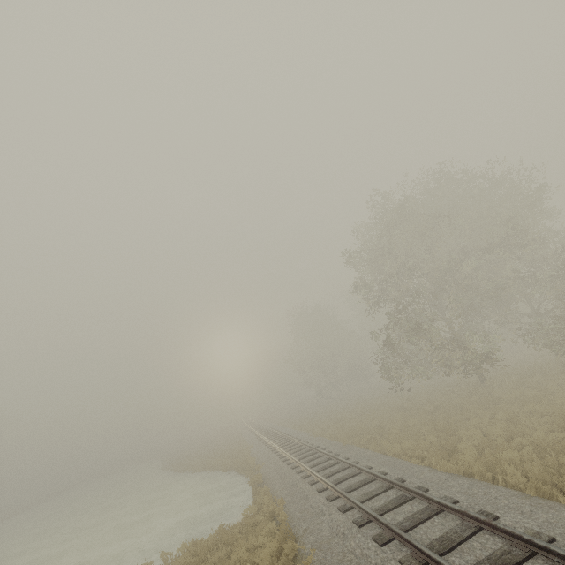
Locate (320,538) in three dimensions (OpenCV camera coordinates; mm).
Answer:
(1136, 7589, 8359)

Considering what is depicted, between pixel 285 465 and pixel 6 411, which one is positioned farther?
pixel 6 411

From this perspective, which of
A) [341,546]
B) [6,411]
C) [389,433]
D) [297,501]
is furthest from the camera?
[6,411]

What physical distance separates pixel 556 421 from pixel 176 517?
67.2 feet

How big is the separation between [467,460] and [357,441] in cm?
866

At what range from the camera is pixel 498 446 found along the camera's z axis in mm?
10086

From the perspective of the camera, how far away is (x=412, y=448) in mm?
13867

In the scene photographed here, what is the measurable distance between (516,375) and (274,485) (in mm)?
18376

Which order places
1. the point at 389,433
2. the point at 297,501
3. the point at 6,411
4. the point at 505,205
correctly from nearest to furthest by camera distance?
the point at 297,501 < the point at 389,433 < the point at 505,205 < the point at 6,411

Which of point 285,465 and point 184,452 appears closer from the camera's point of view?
point 285,465

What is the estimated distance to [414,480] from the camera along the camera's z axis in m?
9.63

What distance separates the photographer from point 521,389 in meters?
17.1

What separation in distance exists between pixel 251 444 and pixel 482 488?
26.8 meters

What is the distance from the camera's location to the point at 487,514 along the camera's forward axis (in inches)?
261

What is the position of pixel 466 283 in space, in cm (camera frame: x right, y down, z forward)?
(1320, 9, 2027)

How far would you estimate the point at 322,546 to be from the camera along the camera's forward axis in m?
7.95

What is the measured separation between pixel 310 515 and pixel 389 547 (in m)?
4.15

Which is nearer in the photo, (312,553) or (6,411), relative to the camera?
(312,553)

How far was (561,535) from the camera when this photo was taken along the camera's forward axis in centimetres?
546

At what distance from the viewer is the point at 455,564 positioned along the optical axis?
18.4ft
